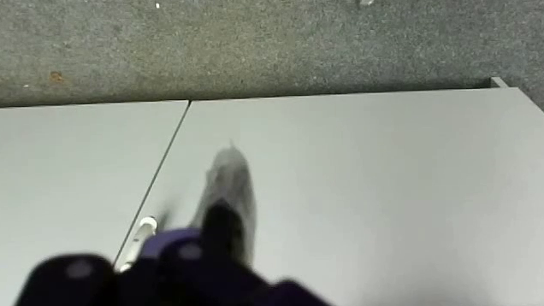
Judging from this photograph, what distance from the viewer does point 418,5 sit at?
3.374 feet

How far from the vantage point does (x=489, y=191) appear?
704mm

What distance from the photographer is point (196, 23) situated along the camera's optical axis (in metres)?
1.071

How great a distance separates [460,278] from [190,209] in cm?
30.7

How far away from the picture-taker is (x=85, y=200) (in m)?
0.773

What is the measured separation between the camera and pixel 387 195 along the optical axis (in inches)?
28.00

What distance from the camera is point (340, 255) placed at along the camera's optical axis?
2.020ft

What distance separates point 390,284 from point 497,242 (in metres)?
0.125

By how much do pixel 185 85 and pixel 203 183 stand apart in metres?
0.389

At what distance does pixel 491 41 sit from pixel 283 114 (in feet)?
1.260

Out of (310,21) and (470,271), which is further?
(310,21)

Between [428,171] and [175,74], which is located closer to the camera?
[428,171]

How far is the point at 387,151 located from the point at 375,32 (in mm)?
315

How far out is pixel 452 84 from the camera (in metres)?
1.083

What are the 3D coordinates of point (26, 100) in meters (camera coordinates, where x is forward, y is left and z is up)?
(1.140, 0.443, 0.096)

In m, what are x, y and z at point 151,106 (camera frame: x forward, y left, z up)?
(1.061, 0.202, 0.079)

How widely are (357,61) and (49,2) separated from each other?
21.13 inches

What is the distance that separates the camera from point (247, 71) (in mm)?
1101

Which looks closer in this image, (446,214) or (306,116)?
(446,214)

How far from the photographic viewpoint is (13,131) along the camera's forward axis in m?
0.990

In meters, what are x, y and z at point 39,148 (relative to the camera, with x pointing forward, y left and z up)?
(0.923, 0.338, 0.007)
